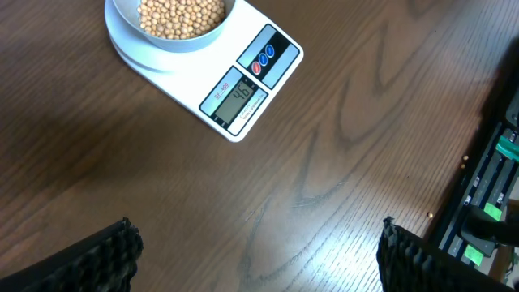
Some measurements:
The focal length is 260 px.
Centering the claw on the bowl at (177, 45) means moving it 0.08 m to the left and 0.05 m up.
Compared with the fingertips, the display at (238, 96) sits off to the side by 0.03 m to the left.
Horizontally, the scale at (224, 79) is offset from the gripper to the left.
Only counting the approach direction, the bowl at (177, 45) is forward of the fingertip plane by 0.20 m.
